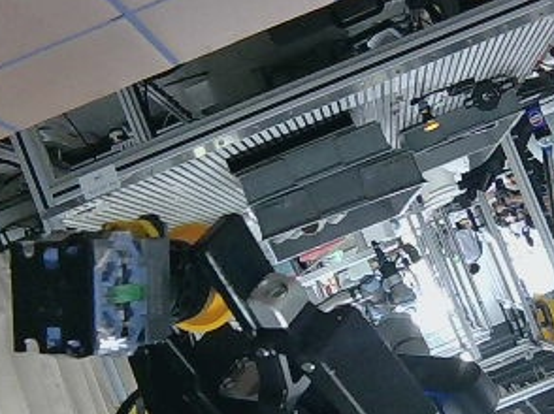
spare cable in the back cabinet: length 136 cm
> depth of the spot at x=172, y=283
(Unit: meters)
0.343
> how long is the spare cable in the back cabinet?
136 cm
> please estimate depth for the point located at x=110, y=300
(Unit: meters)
0.334
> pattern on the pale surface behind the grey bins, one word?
Striped
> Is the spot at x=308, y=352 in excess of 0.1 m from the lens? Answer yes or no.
Yes.
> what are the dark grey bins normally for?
They're for storing and sorting parts or other small items.
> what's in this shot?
A tilted wrist-camera view of a workshop or lab, with a black and orange gripper holding a blocky black and blue part with a green piece, and dark grey bins on a ribbed surface behind it.
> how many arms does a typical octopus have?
Eight arms
